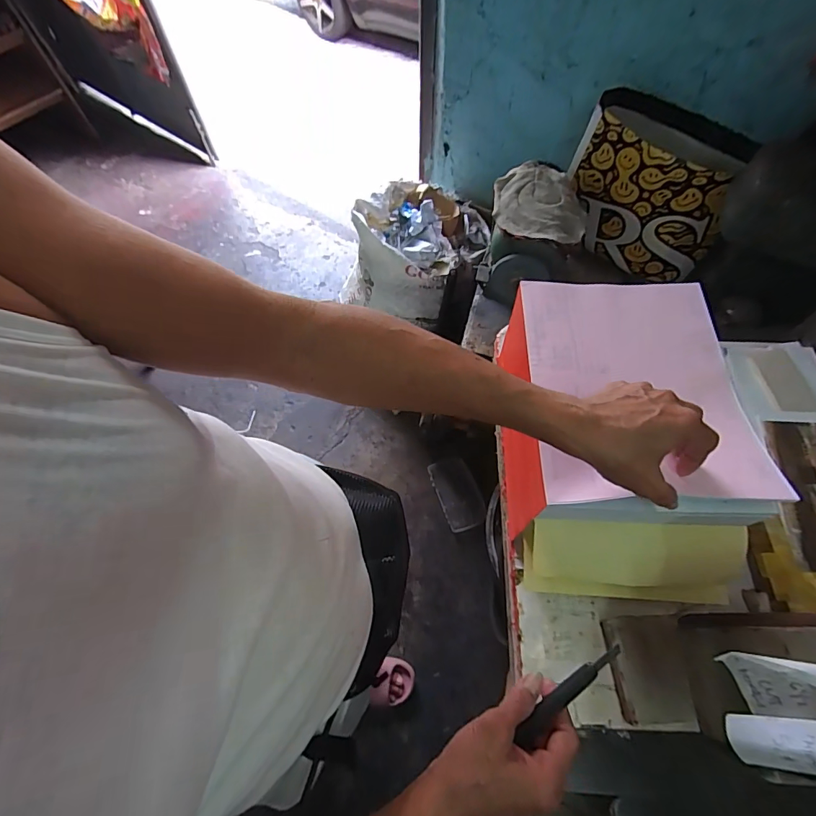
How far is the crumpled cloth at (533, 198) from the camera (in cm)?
82.9
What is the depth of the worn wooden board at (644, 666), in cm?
47.3
